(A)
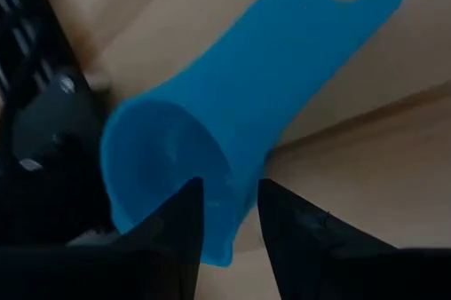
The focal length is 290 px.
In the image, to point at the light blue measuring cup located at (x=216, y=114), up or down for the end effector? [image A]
up
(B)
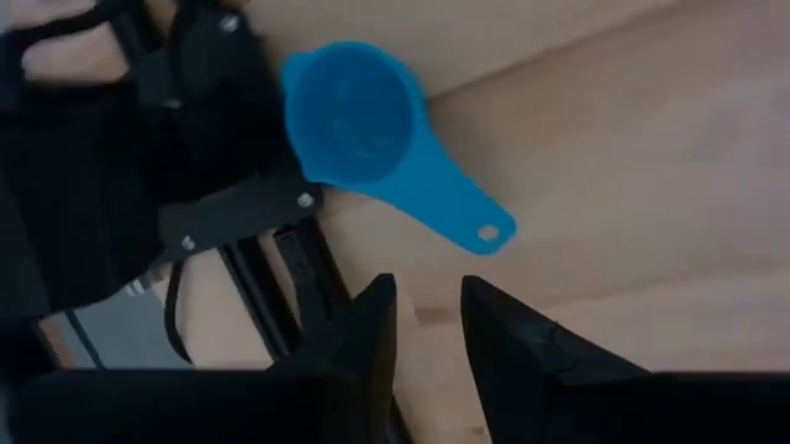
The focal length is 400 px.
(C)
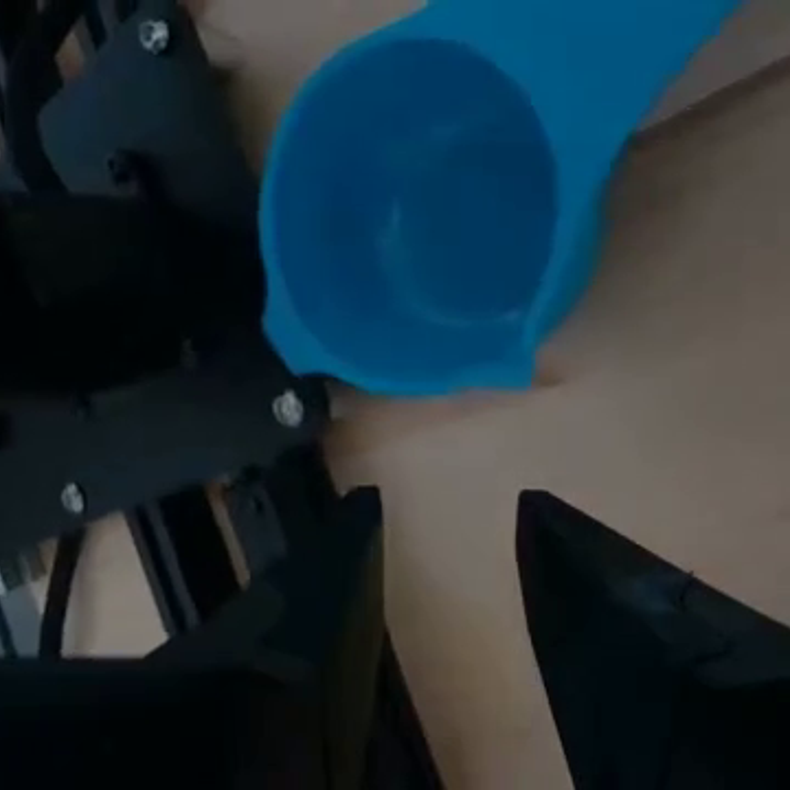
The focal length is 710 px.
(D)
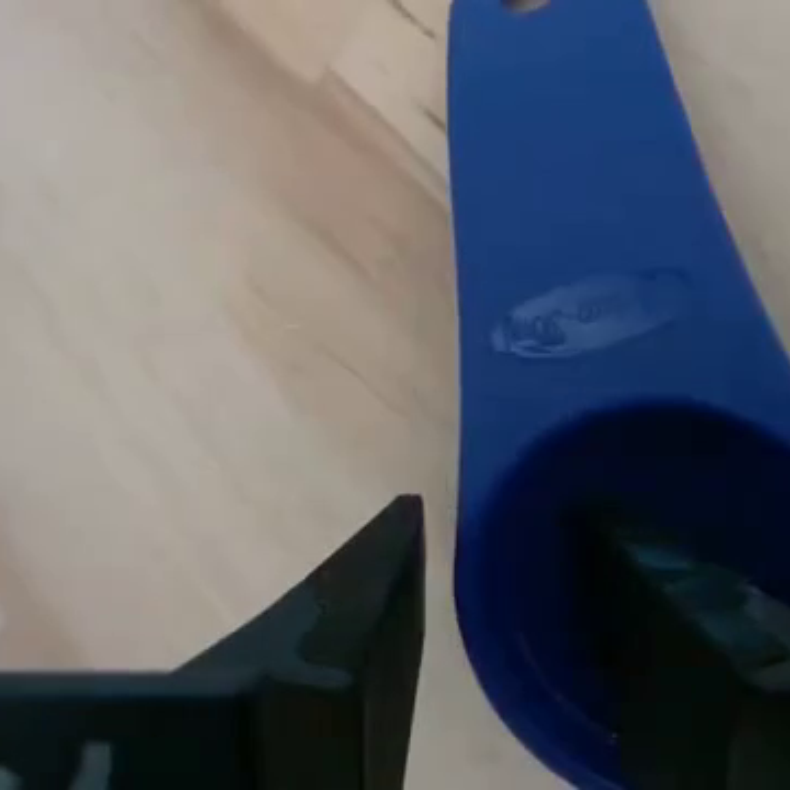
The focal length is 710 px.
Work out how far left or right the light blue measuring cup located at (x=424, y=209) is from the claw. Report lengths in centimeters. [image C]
left by 0.3cm
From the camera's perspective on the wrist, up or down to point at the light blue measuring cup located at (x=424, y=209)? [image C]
up
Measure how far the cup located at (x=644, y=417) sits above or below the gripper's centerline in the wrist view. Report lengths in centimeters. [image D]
up by 1.9cm
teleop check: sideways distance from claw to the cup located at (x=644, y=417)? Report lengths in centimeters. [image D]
right by 1.7cm
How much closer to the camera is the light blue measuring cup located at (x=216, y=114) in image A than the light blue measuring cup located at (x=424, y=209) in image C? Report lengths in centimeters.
6.8cm
